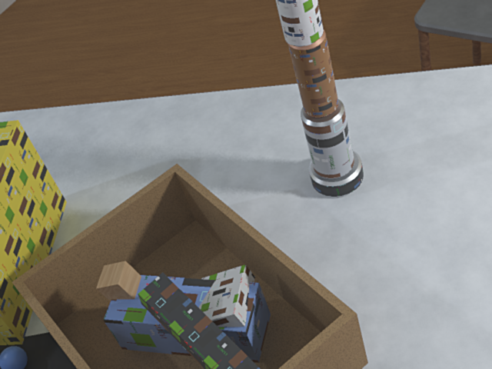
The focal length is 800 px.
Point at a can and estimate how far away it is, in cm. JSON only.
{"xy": [315, 78], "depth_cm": 111.7}
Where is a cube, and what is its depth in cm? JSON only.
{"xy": [118, 281], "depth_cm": 110.0}
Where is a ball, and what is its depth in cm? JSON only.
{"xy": [13, 358], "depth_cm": 115.8}
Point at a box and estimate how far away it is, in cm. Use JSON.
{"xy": [228, 297], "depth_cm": 106.7}
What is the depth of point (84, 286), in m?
1.223
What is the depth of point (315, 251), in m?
1.211
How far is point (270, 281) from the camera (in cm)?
116.2
